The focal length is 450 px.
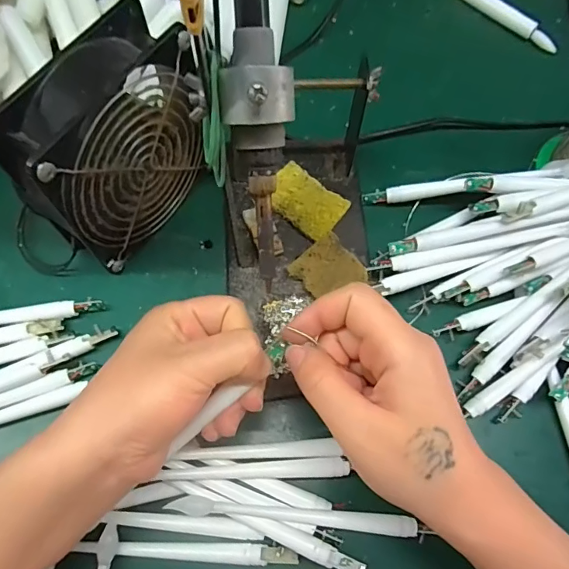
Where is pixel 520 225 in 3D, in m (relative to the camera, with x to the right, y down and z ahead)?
(0.156, -0.038, 0.305)

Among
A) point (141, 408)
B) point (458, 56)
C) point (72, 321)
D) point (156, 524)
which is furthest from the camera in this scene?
point (458, 56)

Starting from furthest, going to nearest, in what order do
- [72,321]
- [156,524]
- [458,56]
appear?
[458,56] → [72,321] → [156,524]

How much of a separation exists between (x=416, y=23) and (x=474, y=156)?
14.3 cm

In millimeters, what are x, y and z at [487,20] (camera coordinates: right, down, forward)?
(175, -226, 414)

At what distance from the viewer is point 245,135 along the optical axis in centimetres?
19.5

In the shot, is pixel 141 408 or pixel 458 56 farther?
pixel 458 56

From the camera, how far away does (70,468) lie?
183 mm

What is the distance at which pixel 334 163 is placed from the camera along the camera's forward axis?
13.73 inches

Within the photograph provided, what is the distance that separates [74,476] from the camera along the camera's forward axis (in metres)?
0.184

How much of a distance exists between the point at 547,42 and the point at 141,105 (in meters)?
0.347

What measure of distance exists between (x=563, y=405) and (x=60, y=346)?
0.330 meters

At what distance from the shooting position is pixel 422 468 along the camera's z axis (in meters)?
0.188

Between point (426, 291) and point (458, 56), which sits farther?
point (458, 56)

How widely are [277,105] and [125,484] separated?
0.585 feet

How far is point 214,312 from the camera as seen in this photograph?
0.237 meters

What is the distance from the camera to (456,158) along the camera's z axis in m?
0.365

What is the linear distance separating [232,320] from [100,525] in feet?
0.450

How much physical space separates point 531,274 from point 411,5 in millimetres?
271

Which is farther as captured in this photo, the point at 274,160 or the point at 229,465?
the point at 229,465

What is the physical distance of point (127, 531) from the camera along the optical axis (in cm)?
24.6

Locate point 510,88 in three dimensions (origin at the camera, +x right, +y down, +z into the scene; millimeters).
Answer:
(189, -162, 396)

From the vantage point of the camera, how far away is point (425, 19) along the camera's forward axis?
42.0cm
